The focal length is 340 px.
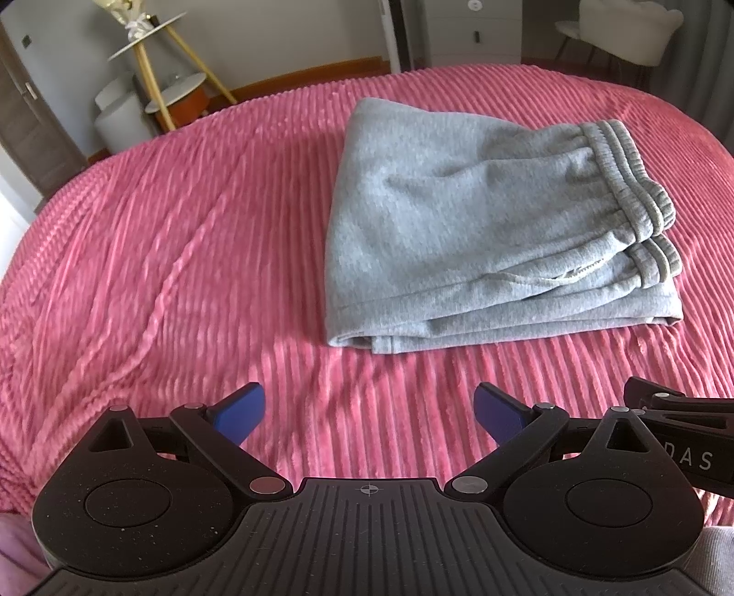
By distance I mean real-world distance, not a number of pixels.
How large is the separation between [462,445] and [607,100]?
22.72 inches

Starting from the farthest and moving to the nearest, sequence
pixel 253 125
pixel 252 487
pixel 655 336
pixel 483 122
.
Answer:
pixel 253 125
pixel 483 122
pixel 655 336
pixel 252 487

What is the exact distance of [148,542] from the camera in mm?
40

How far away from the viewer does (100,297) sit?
0.37 metres

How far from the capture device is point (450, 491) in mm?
61

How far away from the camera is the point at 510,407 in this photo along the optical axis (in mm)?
107

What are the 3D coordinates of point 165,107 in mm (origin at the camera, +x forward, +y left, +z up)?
(1317, 1070, 1026)

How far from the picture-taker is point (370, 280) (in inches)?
10.28

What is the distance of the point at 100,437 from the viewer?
0.06 meters

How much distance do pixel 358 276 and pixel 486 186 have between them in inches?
5.39

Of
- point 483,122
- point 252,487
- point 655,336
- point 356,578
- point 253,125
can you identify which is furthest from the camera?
point 253,125

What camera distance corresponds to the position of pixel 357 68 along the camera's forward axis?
1.54 m

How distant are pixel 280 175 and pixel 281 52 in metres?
1.65

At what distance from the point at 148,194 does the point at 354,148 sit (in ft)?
1.25

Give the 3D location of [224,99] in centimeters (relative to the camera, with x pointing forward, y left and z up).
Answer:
(166.2, 89.4, 124.3)

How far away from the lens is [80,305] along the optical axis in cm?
37.3

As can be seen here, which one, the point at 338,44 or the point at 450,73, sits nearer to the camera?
the point at 450,73

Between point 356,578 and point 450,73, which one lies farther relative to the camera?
point 450,73

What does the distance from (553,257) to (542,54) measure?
1.70 meters

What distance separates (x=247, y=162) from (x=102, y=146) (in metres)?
2.26

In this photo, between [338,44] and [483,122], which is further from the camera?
[338,44]

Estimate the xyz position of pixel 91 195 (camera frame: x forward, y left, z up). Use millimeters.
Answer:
(506, 581, 226)

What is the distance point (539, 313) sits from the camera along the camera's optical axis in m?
0.23
